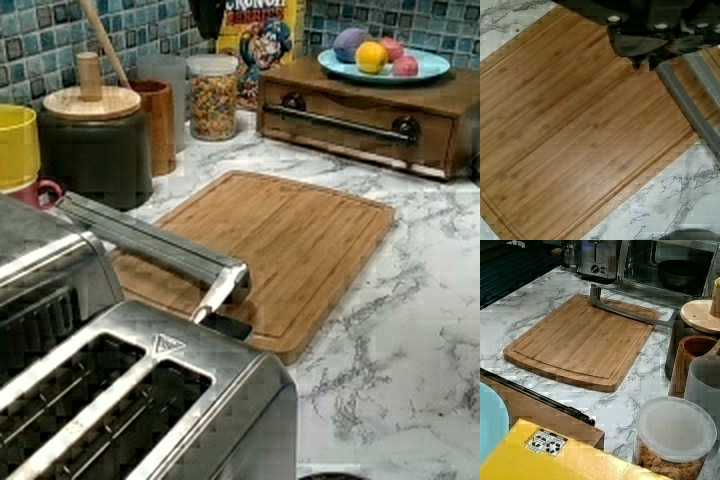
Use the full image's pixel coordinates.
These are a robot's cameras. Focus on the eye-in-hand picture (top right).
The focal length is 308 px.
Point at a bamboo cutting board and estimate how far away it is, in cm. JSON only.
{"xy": [574, 140], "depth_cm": 44.8}
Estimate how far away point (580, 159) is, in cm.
44.4
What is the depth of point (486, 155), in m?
0.448
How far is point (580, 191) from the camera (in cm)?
43.7
